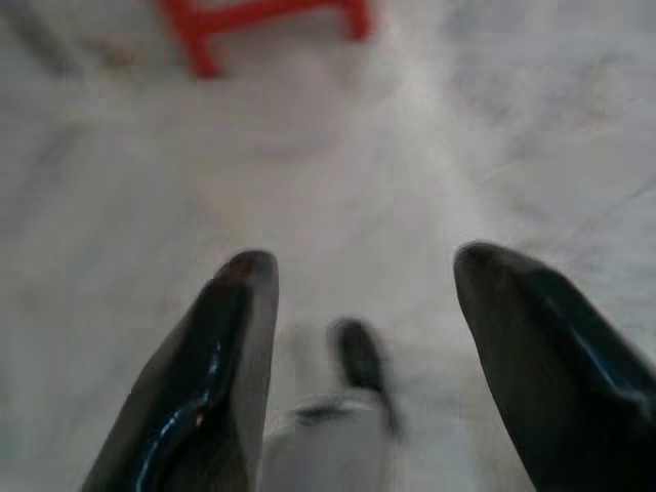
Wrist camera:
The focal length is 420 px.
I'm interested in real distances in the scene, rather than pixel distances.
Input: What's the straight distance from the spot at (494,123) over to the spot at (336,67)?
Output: 30.7 cm.
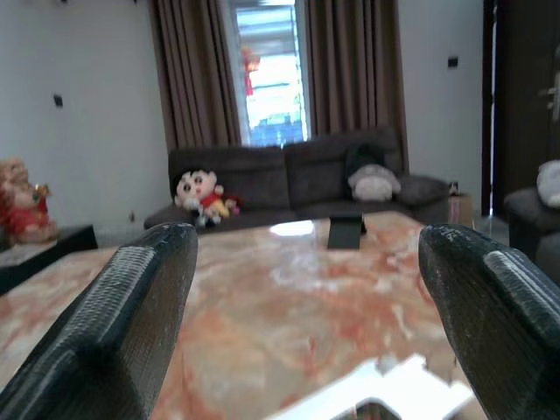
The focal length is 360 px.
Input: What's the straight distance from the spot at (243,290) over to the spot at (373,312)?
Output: 20.6 cm.
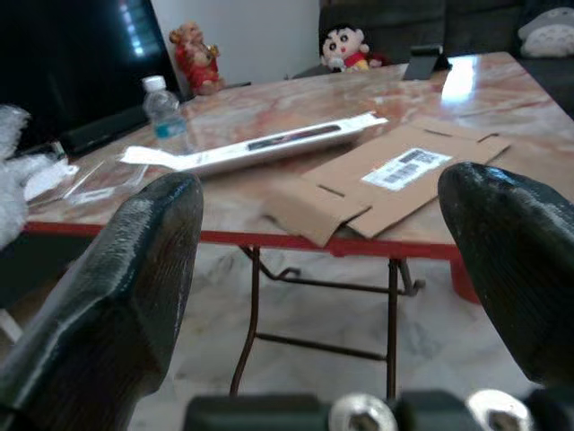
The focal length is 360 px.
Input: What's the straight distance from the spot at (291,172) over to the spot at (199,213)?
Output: 35.1 cm.
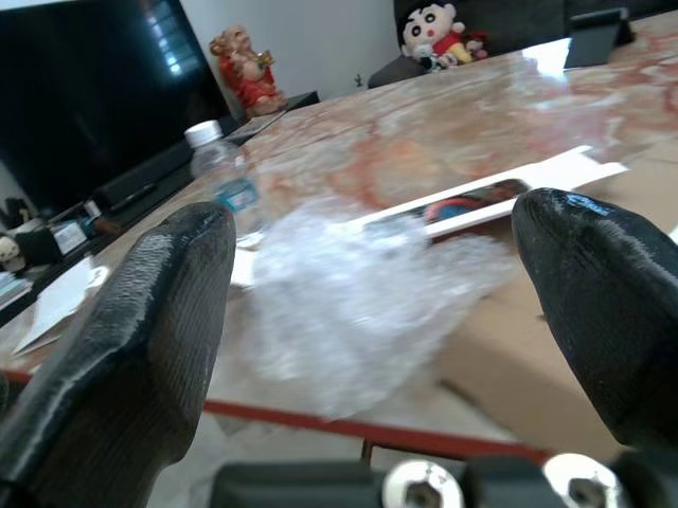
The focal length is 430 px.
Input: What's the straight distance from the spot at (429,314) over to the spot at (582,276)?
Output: 15.7 cm.
